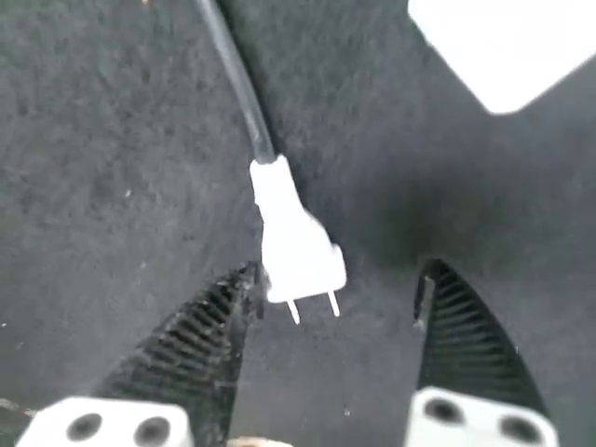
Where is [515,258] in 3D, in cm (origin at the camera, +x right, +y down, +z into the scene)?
(6.4, 1.2, 12.2)

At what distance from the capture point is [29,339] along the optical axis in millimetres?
166

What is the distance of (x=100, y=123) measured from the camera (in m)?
0.111

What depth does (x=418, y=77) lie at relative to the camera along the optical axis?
0.096 m

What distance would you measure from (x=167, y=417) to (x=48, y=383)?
0.459 feet

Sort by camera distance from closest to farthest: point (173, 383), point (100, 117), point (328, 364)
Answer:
point (173, 383)
point (100, 117)
point (328, 364)

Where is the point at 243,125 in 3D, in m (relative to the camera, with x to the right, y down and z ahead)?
(-0.012, -0.023, 0.107)

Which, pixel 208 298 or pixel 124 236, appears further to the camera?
pixel 124 236

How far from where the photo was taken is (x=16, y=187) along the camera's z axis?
0.125 m

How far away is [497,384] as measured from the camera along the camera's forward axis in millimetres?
82

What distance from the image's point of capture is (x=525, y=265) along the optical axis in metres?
0.123

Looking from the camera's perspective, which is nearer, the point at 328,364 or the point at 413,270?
the point at 413,270

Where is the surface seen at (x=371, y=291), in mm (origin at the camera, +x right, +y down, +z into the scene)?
(25, 24, 135)

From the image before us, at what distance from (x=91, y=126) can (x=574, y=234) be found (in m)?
0.132

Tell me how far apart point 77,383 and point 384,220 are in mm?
149

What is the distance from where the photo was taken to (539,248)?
119 millimetres

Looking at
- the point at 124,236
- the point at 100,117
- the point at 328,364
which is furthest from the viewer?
the point at 328,364

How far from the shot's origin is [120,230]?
130 mm

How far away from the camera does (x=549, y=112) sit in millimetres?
98

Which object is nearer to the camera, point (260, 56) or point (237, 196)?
point (260, 56)

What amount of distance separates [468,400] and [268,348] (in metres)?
0.089

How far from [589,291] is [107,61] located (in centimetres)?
14.7

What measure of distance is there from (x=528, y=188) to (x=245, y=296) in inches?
3.12
